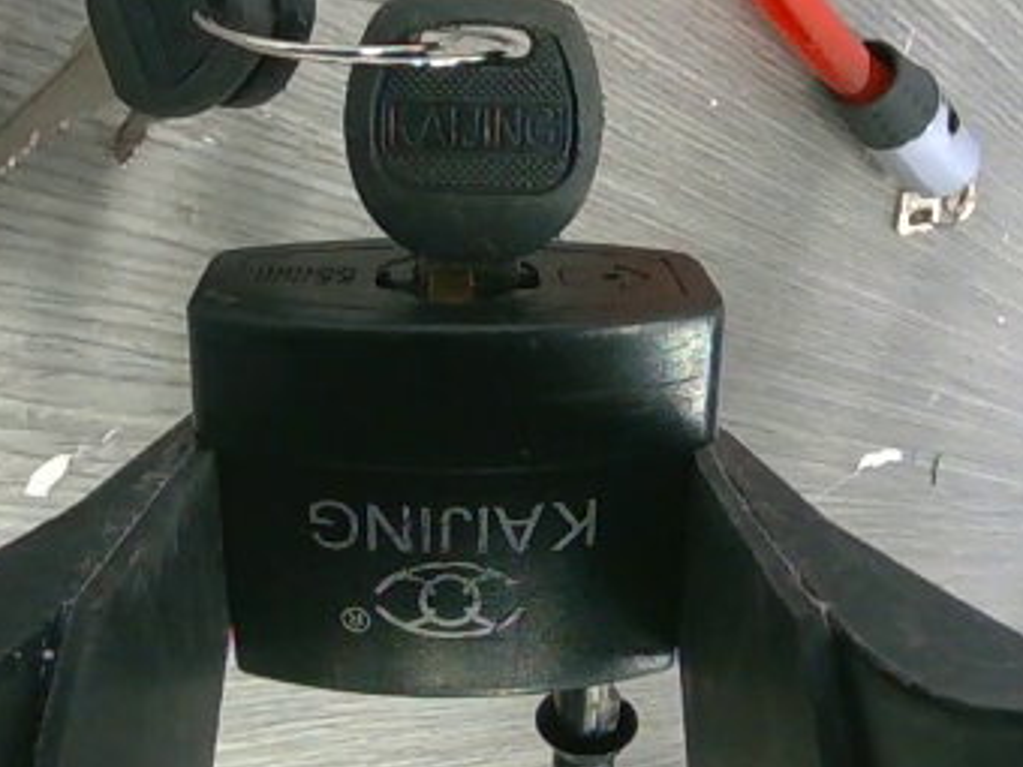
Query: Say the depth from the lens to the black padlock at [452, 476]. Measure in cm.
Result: 12.2 centimetres
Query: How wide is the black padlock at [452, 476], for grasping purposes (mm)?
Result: 50 millimetres
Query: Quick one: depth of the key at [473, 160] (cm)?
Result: 11.9 centimetres
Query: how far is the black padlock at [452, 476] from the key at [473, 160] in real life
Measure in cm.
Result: 3.2 centimetres
